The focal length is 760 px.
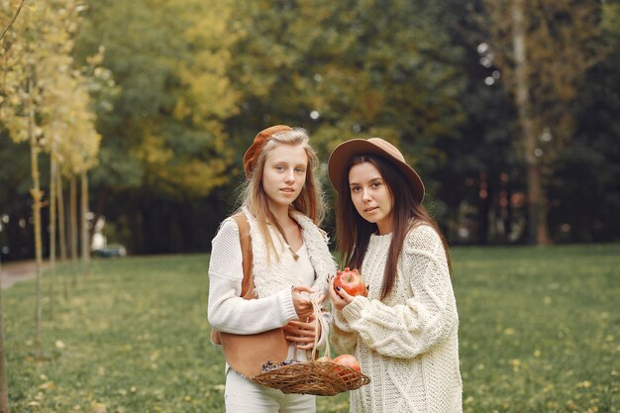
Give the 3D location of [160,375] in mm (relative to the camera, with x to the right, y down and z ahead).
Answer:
(-1484, 1687, 7539)

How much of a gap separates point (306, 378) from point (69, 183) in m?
28.6

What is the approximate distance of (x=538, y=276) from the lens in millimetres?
17391

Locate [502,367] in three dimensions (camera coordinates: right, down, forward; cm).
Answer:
(205, 172, 805)

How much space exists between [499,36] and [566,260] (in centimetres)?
1322

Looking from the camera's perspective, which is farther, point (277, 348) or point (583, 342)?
point (583, 342)

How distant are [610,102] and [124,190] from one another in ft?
70.3

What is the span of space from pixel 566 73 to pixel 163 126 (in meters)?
15.6

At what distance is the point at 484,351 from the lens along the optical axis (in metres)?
8.88

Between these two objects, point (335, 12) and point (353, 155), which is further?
point (335, 12)

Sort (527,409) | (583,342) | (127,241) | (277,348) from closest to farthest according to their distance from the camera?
(277,348), (527,409), (583,342), (127,241)

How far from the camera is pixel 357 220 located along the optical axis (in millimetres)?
3658

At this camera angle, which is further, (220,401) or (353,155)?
(220,401)

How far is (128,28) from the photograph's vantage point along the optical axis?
87.0 feet

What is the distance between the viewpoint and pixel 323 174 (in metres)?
26.5

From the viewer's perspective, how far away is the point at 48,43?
8312mm

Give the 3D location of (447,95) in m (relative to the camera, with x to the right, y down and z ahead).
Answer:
(5.54, -4.48, 30.58)

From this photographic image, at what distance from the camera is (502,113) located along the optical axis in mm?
33312

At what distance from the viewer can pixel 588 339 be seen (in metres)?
9.55

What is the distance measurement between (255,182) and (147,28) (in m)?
24.9

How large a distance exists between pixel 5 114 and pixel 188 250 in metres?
33.1

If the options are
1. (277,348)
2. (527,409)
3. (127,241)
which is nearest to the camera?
(277,348)

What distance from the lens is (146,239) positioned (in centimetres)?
3912
